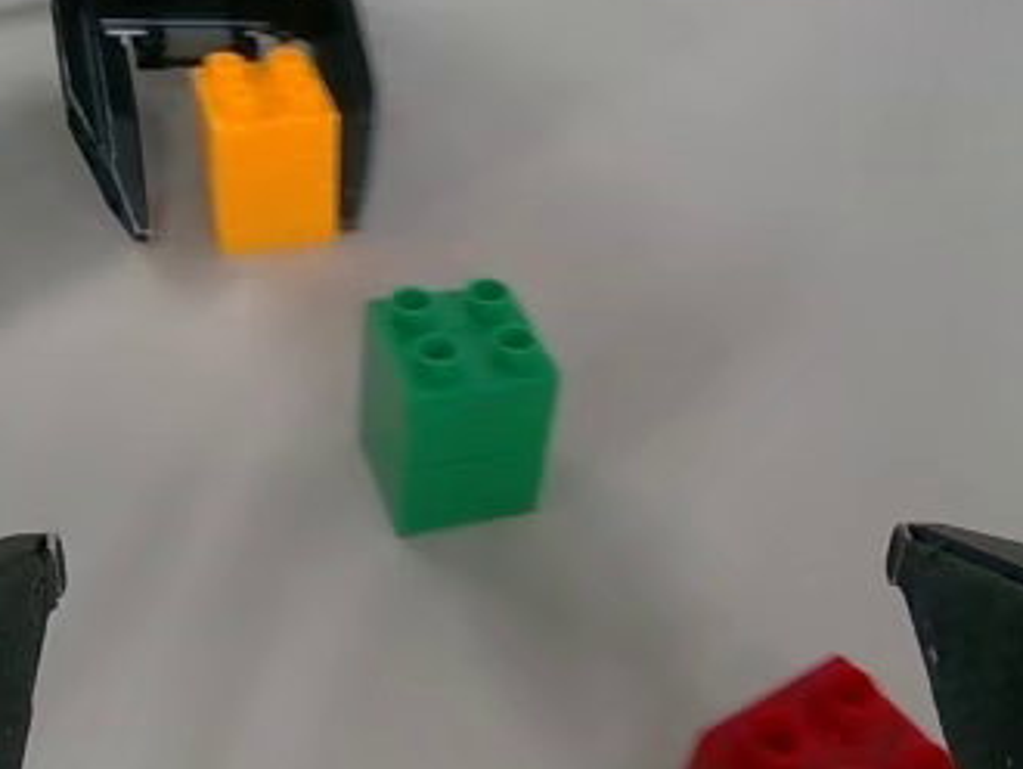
Distance of the green cube at <460, 382> from the lens?

233 mm.

For a 70 mm opening, is the orange-yellow cube at <268, 113> narrow enough?

Yep.

How long is the orange-yellow cube at <268, 113>?

48 mm.

Not the pixel distance, the real one: how far is the green cube at <460, 382> from the orange-yellow cube at <268, 113>?

107 mm.

